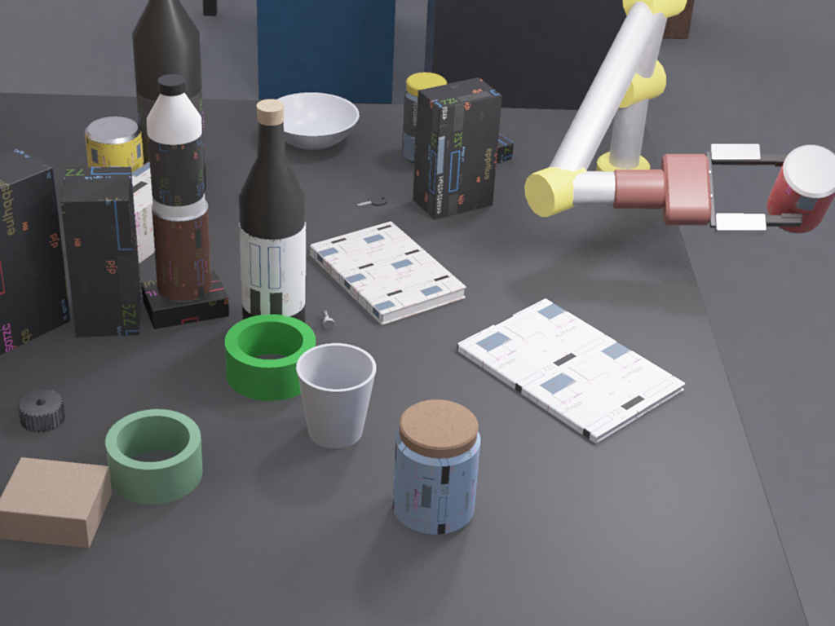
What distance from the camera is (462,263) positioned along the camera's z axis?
1.897 metres

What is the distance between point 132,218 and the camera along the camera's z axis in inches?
66.18

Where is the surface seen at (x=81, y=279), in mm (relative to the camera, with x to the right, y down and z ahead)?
(-392, -39, 1679)

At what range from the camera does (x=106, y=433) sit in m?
1.581

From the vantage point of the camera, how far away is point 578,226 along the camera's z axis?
1.989 m

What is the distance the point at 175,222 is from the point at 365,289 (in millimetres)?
264

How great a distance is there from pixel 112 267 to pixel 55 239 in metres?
0.076

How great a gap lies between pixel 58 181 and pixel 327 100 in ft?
1.401

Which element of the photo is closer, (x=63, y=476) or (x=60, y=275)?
(x=63, y=476)

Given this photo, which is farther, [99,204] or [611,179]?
[611,179]

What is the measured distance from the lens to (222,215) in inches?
77.59

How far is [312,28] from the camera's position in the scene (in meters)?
3.726

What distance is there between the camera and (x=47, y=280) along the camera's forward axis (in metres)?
1.695

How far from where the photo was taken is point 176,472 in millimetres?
1478

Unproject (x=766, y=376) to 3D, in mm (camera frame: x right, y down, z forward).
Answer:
(708, 130, 2921)

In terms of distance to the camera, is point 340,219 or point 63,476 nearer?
point 63,476

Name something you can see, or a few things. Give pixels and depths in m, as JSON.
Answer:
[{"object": "bowl", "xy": [317, 120], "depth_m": 2.193}, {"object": "box", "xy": [456, 147], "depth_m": 1.936}]

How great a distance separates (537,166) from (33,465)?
0.942 metres
